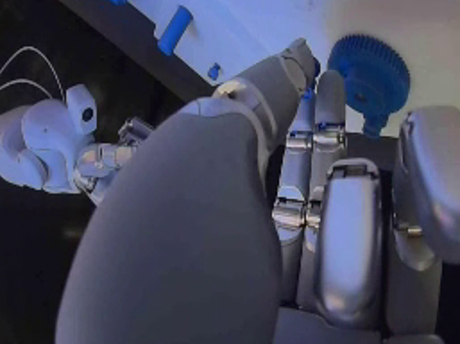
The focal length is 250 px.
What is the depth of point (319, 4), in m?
0.138
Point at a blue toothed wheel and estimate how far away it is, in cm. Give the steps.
Location: (362, 76)
Endpoints: (347, 37), (393, 111)
Apparent size = √((393 - 347)² + (111 - 37)²) = 87 px
Real size ≈ 5.3 cm
Distance = focal length × real size / apparent size = 250 × 5.3 / 87 = 15.2 cm
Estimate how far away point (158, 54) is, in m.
0.499
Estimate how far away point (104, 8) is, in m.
0.397
